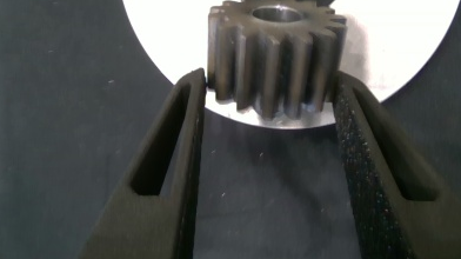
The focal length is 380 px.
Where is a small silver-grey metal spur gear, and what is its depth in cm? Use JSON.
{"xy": [276, 37], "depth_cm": 10.8}
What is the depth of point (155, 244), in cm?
6.8
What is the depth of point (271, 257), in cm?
17.0
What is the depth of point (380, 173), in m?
0.084
